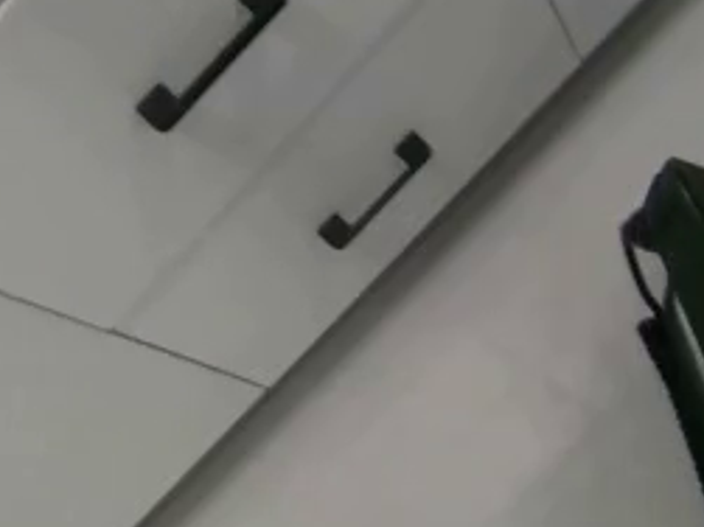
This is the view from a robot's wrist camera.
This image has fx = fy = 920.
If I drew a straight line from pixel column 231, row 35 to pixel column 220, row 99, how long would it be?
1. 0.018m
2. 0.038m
2
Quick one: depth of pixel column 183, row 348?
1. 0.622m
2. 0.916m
1
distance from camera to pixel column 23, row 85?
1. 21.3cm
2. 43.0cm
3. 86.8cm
2
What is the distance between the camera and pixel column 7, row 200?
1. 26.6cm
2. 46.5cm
2
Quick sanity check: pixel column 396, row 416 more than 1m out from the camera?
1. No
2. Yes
1
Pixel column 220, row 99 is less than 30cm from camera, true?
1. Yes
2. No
2
